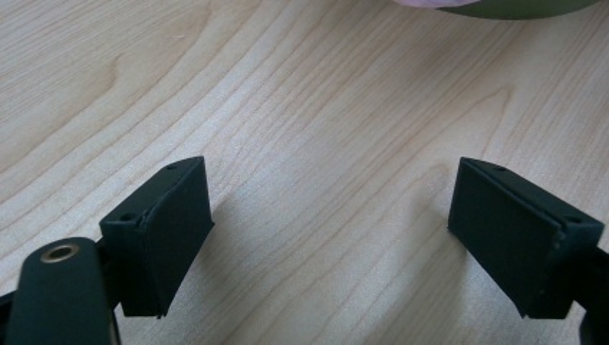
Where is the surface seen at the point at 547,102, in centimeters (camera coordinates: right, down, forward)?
(9.8, -2.8, 12.4)

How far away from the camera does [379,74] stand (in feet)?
0.428

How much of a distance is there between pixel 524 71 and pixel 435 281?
10.0 centimetres

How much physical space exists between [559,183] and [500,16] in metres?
0.084

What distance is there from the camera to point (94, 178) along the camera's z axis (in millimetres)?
109

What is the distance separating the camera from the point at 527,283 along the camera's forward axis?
0.215 feet

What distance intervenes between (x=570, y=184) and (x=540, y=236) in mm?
66

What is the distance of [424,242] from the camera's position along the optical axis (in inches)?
3.93

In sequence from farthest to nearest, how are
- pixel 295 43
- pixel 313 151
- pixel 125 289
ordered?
1. pixel 295 43
2. pixel 313 151
3. pixel 125 289

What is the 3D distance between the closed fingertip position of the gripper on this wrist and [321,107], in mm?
35

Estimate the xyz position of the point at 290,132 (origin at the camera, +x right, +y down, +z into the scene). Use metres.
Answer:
(-0.005, -0.015, 0.118)

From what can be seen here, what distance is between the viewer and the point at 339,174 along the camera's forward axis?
110 mm

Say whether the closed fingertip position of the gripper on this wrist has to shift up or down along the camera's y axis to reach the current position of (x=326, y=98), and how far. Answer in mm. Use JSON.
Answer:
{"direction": "up", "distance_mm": 37}

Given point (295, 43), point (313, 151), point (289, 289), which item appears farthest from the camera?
point (295, 43)

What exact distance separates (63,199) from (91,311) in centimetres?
7.7

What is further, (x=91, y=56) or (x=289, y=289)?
(x=91, y=56)

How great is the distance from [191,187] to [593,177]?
135mm

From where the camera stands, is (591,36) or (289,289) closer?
(289,289)

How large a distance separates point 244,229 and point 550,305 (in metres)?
0.080

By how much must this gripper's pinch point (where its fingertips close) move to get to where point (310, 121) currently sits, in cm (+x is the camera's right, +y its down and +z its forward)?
(-0.7, -2.7, 0.6)

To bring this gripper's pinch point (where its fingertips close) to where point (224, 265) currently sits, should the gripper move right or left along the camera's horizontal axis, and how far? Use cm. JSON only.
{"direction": "left", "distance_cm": 3.4}

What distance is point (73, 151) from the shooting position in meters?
0.114

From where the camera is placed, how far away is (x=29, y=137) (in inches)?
4.59

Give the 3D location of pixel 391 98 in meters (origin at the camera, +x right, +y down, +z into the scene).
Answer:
(0.035, -0.030, 0.125)

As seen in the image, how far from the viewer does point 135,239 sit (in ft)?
0.198

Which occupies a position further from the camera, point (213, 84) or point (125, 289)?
point (213, 84)

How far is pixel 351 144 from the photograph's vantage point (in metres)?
0.115
